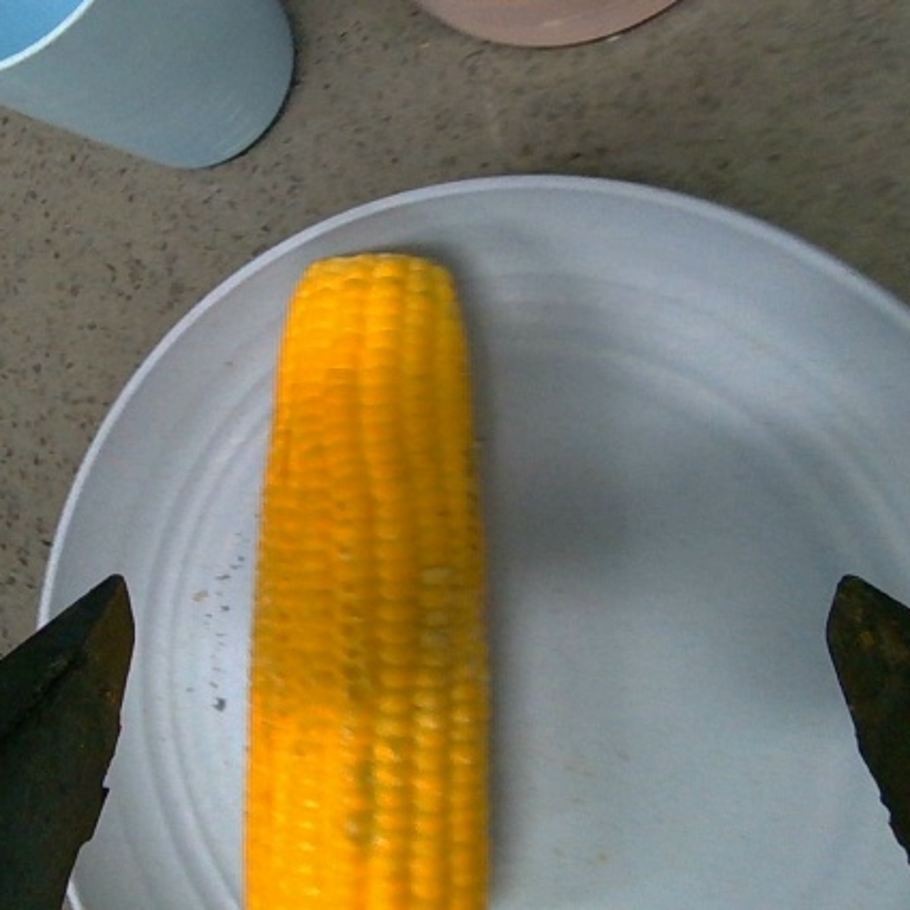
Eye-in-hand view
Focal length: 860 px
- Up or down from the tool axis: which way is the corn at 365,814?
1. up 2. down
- 2.
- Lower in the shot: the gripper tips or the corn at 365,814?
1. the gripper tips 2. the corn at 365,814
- 2.
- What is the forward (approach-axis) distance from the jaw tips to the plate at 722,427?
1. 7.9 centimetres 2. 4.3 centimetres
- 1.
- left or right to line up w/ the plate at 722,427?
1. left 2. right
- 2.
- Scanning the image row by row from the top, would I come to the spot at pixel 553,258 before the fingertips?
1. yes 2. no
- 1.
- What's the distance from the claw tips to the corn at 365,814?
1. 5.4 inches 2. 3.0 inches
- 2.
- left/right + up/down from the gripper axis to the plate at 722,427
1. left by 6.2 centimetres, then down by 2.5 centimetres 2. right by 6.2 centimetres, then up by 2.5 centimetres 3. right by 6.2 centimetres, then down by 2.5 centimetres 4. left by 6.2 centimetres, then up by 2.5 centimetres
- 3.
